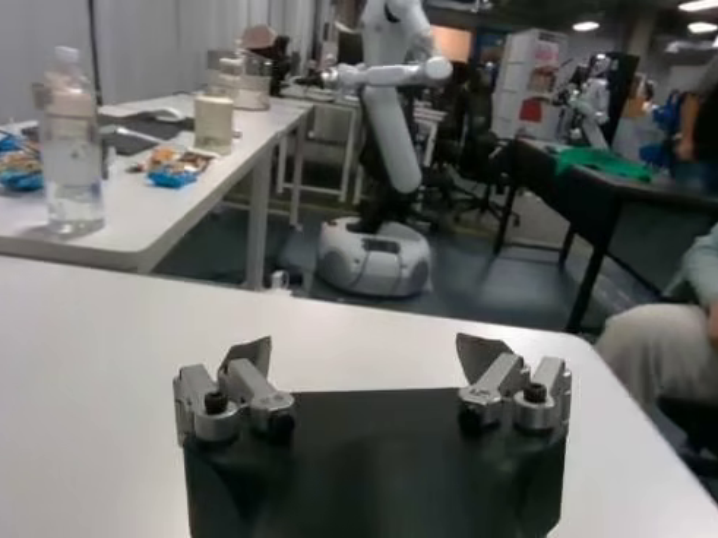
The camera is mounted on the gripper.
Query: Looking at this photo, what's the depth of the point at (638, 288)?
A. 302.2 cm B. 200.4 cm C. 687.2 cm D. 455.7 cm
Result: A.
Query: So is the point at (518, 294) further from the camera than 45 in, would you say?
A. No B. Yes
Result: B.
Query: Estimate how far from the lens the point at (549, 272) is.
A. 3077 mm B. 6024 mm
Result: A.
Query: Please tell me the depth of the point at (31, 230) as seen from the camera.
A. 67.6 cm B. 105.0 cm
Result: A.
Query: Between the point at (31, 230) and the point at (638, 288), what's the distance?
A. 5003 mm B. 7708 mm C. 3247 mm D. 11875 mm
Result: C.
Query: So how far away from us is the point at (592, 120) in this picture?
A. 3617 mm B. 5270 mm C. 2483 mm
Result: B.
